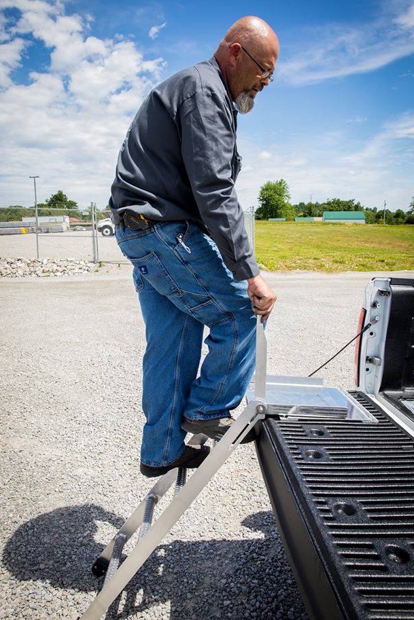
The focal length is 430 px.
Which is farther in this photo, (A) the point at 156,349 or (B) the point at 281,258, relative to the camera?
(B) the point at 281,258

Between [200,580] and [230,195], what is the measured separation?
5.90 ft

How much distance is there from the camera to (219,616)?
6.18 feet

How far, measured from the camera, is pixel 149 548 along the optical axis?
64.9 inches

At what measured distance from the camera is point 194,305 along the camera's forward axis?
5.93ft

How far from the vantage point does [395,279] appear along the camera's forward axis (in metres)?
2.67

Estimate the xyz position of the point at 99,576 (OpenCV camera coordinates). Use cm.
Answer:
(-52, 129, 211)

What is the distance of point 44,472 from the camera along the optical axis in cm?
296

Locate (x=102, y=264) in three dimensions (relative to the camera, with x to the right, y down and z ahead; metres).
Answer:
(-3.36, -1.47, 13.86)

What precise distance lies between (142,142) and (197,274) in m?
0.60

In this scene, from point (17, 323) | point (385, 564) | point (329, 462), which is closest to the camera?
point (385, 564)

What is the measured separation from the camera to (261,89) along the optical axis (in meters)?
1.89

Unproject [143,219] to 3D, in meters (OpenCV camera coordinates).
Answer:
(-0.26, -0.37, 1.73)

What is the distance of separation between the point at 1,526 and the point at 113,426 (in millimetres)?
1237

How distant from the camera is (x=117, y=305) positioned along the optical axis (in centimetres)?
831

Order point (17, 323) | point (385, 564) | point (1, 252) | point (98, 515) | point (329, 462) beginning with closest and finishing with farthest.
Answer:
point (385, 564) → point (329, 462) → point (98, 515) → point (17, 323) → point (1, 252)

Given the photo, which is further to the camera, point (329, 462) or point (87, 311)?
point (87, 311)

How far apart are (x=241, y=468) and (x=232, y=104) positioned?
7.70ft

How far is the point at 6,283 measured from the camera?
11061 mm

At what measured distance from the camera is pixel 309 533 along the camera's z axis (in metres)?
1.28

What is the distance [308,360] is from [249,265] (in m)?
3.91

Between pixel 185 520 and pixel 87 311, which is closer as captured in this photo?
pixel 185 520

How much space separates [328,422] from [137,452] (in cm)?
165
